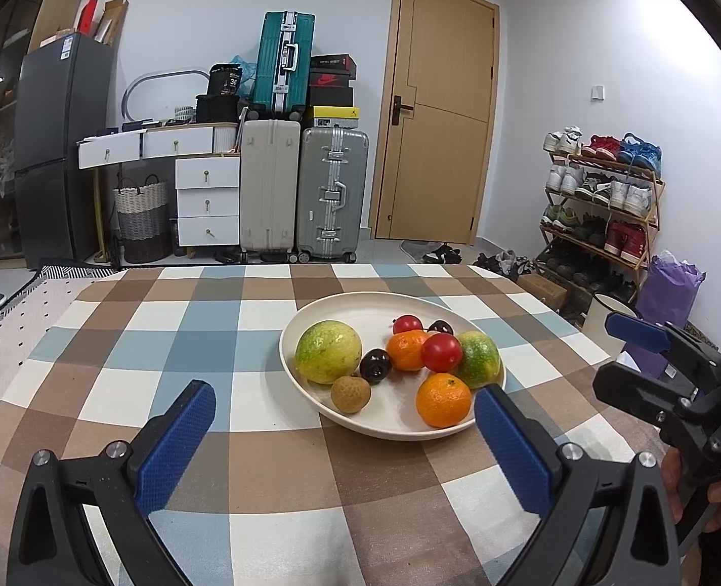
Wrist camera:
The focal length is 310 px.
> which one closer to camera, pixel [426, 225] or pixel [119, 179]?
pixel [119, 179]
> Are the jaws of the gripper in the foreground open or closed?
The gripper's jaws are open, spread wide apart.
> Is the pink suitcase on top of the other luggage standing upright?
It's upright, but teal green, not pink
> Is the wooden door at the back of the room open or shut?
Shut
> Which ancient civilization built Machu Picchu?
The Inca
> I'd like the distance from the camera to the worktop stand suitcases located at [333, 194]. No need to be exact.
roughly 1.8 meters
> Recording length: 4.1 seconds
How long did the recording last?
4.1 seconds
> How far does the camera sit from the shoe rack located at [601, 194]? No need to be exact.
roughly 1.2 meters
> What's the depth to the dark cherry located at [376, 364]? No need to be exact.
roughly 0.3 meters
